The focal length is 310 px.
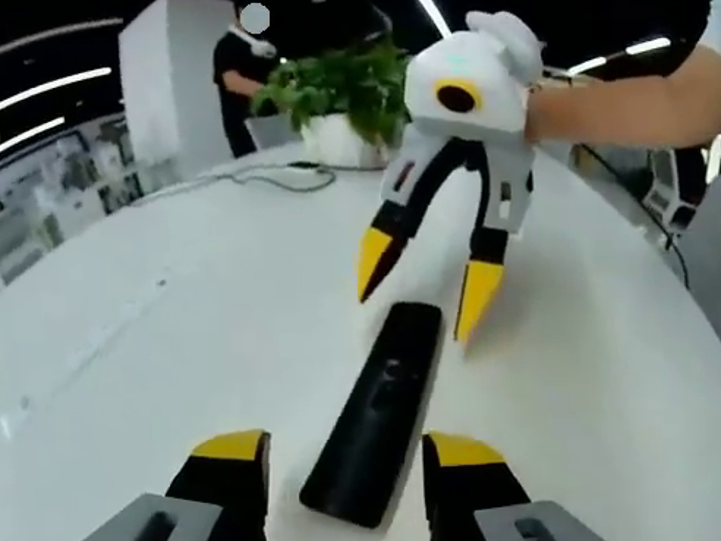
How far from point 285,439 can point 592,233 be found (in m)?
0.43

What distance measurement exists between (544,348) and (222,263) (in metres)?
0.32

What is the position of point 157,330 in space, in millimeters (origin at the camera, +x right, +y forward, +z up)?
(-177, 226, -51)

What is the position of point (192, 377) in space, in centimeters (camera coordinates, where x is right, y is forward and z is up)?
(-11.4, 18.2, -7.3)

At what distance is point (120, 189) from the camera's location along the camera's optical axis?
2.46 metres

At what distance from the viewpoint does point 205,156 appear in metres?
2.60

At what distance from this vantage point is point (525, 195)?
6.85 inches

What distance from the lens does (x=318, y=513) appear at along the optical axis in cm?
10.8

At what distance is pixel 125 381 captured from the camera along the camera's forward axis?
173mm

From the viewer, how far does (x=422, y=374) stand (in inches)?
6.61

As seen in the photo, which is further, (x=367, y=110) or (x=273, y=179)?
(x=273, y=179)

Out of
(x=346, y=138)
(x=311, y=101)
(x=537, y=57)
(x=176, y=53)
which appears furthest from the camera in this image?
(x=176, y=53)

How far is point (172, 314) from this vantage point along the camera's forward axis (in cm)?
24.6

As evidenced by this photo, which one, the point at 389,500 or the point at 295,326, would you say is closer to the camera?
the point at 389,500

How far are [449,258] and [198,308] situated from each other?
242 mm

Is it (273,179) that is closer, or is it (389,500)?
(389,500)

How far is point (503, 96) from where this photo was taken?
0.14 meters

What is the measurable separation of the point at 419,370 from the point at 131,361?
8.64 inches

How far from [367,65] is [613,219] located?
53.8cm

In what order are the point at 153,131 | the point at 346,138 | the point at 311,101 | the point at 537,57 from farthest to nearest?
the point at 153,131 → the point at 346,138 → the point at 311,101 → the point at 537,57

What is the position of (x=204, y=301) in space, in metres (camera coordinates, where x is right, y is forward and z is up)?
(-0.144, 0.261, -0.028)

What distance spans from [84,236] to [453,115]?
0.79 meters

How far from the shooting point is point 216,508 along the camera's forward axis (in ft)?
0.18
